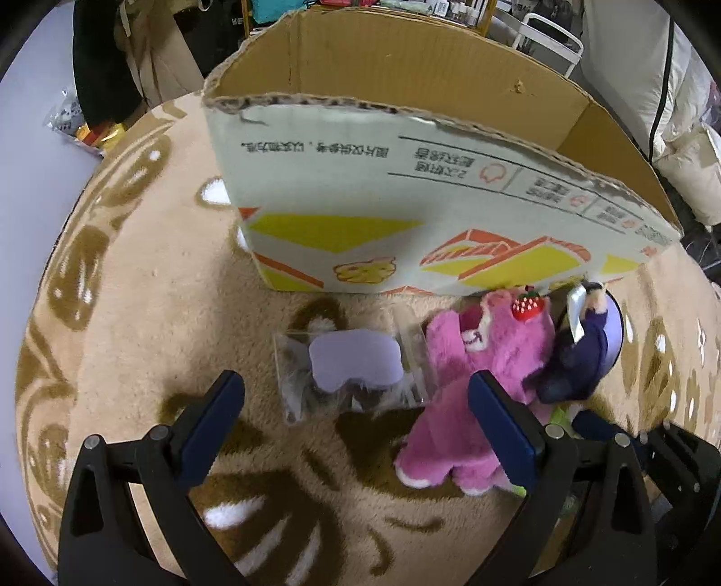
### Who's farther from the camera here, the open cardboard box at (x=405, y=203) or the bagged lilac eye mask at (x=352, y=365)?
the bagged lilac eye mask

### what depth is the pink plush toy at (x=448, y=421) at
10.7 cm

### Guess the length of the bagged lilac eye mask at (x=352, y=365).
4.0 cm

